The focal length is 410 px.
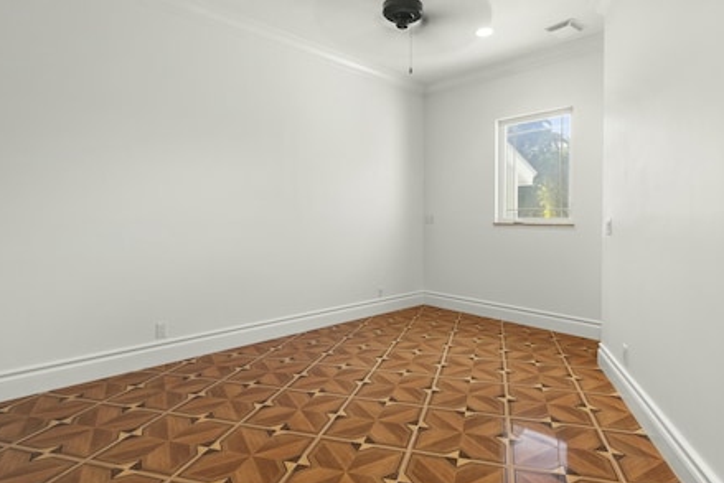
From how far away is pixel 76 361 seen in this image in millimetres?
3118

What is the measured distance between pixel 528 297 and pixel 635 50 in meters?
2.80

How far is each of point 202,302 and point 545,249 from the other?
3450 mm

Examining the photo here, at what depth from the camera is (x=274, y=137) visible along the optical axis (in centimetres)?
410

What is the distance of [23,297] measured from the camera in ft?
9.63

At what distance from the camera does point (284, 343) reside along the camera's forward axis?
4027 mm

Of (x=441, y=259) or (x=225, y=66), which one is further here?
(x=441, y=259)

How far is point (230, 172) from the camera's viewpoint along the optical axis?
382 centimetres

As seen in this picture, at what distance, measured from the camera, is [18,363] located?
116 inches

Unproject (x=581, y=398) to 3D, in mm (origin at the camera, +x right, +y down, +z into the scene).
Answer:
(1467, 1033, 2641)

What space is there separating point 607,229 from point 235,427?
2899 millimetres

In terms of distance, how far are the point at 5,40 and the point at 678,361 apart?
14.2 ft

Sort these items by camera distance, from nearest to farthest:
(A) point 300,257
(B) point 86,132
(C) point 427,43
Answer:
1. (B) point 86,132
2. (C) point 427,43
3. (A) point 300,257

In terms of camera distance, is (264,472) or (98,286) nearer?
(264,472)

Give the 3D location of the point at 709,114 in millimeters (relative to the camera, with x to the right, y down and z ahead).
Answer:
(1425, -520, 1514)

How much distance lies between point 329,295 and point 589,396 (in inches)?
108

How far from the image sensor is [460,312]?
517 centimetres

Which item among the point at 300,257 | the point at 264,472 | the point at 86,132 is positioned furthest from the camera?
the point at 300,257

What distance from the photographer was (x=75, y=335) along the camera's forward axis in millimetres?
3120

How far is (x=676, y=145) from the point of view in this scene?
1.82m

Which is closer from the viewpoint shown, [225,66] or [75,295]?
[75,295]

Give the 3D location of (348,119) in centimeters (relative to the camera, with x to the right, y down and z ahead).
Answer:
(-13, -143, 470)

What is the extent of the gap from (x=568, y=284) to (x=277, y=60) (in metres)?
3.73
